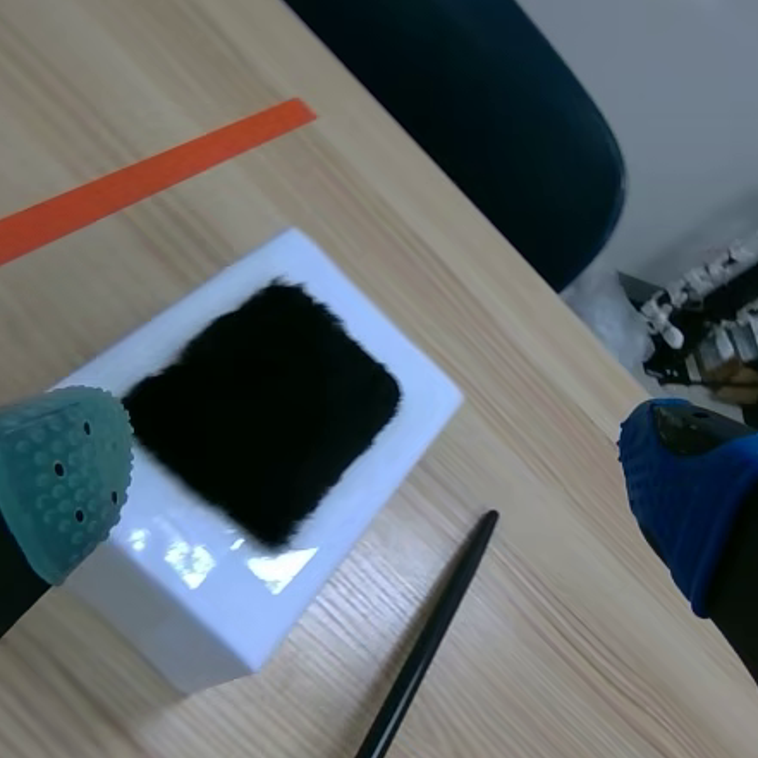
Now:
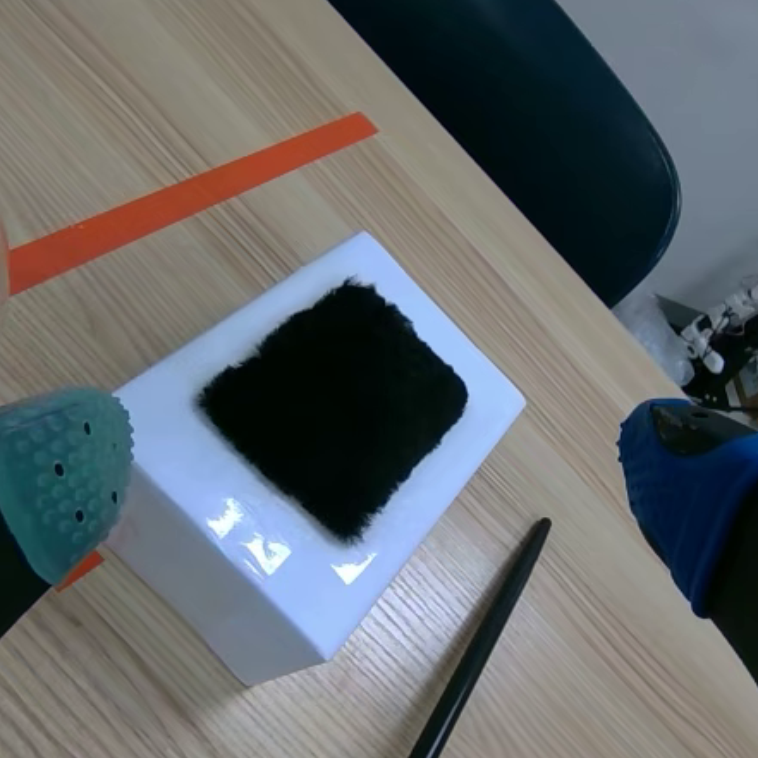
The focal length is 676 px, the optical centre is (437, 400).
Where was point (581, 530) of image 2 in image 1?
[529, 519]
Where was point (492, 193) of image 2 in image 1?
[436, 178]
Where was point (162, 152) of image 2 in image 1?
[85, 143]
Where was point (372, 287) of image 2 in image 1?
[299, 287]
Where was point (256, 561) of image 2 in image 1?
[179, 574]
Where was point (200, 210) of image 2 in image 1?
[128, 205]
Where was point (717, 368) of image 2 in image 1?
[677, 343]
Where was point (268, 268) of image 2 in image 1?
[201, 263]
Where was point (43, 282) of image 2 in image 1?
out of view
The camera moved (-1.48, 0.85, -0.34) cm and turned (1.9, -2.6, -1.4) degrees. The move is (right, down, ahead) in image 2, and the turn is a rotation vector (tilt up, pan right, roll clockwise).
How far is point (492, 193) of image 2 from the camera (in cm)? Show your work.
Same point in image 1: (436, 178)
Lens distortion: small
Without the rotation = (436, 178) rotated by (-1.9, 2.6, 1.4) degrees = (472, 203)
Parallax in x = 472 − 492 = -20 px
Pixels from centre = 472 − 437 = 35 px
Depth = (focal length × move right − pixels from centre × move ahead) / parallax = (676 × (-1.48) − 35 × (-0.34)) / (-20) = (-1000.48 − (-11.9)) / (-20) = -988.58 / (-20) = 49.4 cm
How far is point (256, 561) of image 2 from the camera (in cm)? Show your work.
Same point in image 1: (179, 574)
Lens distortion: small
Without the rotation = (179, 574) rotated by (-1.9, 2.6, 1.4) degrees = (207, 589)
Parallax in x = 207 − 256 = -49 px
Pixels from centre = 207 − 437 = -230 px
Depth = (focal length × move right − pixels from centre × move ahead) / parallax = (676 × (-1.48) − (-230) × (-0.34)) / (-49) = (-1000.48 − 78.2) / (-49) = -1078.68 / (-49) = 22.0 cm
